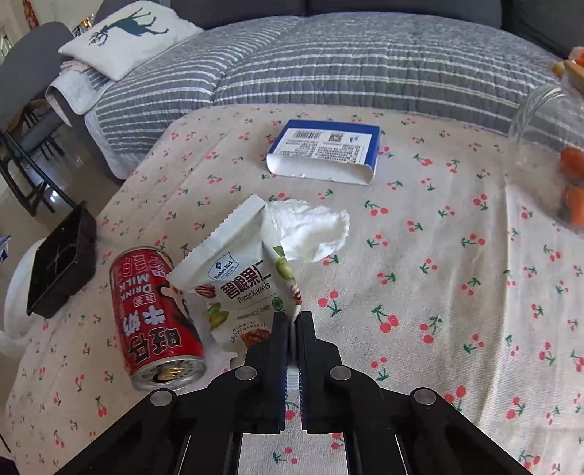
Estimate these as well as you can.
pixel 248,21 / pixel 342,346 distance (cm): 91.0
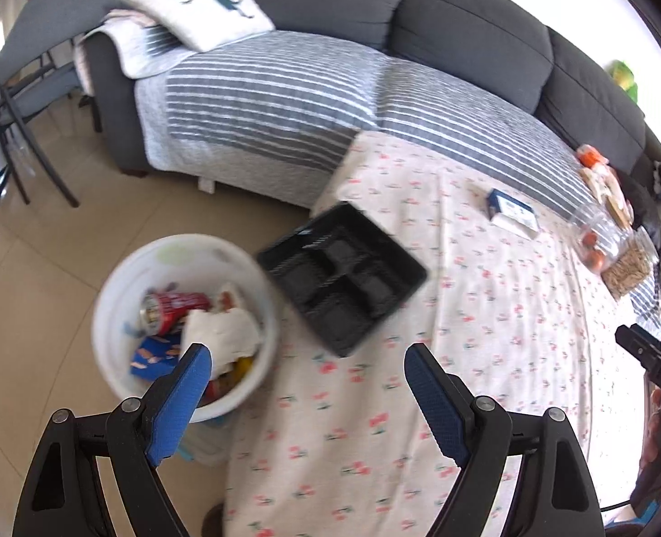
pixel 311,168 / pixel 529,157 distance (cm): 46.3
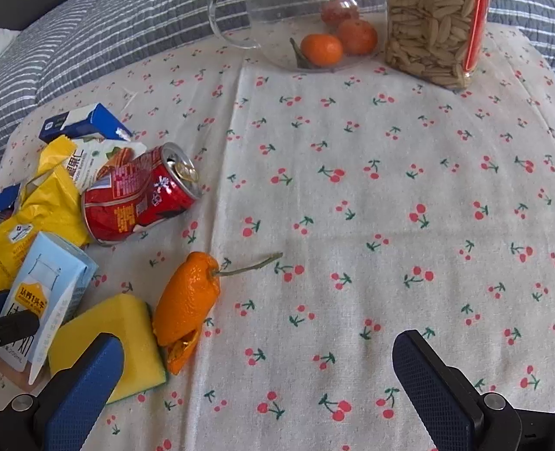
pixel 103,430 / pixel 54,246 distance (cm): 13.9
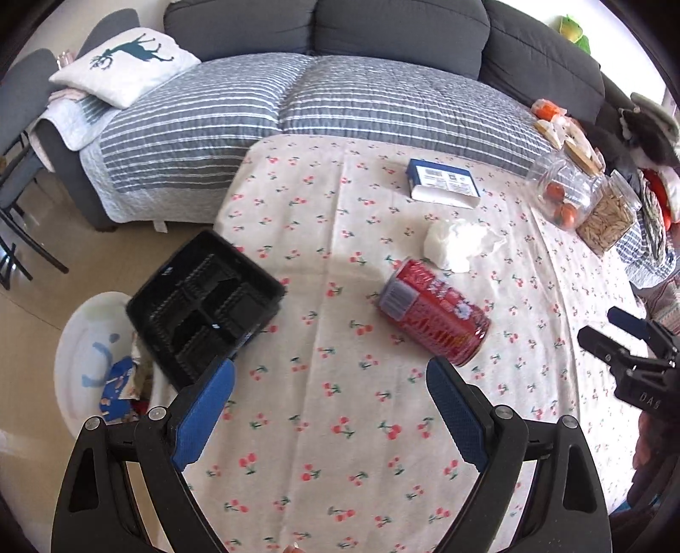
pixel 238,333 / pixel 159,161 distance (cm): 45.1
